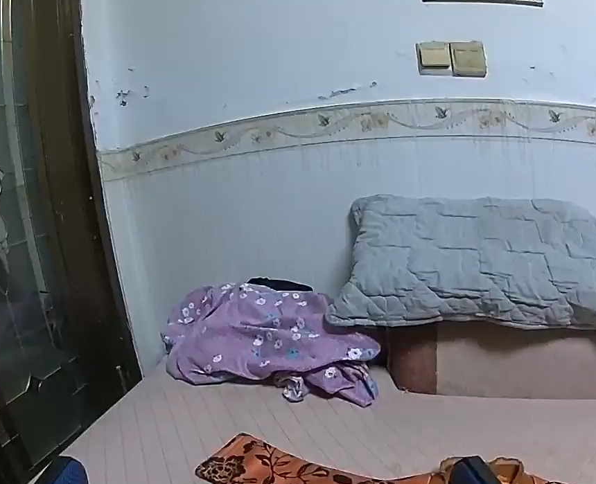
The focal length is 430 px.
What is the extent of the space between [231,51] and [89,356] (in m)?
1.018

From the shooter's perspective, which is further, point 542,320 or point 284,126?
point 284,126

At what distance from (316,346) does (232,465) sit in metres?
0.282

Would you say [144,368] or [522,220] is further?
[144,368]

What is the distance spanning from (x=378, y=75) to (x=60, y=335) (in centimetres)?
113.4

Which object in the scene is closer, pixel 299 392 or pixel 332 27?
pixel 299 392

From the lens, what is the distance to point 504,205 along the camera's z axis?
91.7 cm

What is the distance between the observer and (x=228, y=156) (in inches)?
47.85

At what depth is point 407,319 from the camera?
76.9 centimetres

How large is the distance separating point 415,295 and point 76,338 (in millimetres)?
974

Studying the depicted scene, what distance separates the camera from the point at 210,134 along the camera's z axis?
4.001 ft

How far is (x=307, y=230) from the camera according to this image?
118.6 cm

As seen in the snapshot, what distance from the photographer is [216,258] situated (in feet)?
4.245

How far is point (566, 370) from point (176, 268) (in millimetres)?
1153

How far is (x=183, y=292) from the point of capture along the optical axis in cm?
136.0

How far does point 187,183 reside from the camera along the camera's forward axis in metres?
1.274

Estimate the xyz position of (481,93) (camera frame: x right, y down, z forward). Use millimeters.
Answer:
(467, -400, 975)

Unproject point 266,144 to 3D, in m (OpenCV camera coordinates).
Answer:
(-0.084, -0.278, 1.175)

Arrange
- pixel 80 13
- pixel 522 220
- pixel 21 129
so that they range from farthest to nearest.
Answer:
pixel 80 13, pixel 21 129, pixel 522 220

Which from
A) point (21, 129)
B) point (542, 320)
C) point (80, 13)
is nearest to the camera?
point (542, 320)

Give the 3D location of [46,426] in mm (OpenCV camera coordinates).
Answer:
(-709, 486, 952)

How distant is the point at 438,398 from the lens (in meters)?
0.756

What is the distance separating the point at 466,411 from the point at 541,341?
213 mm
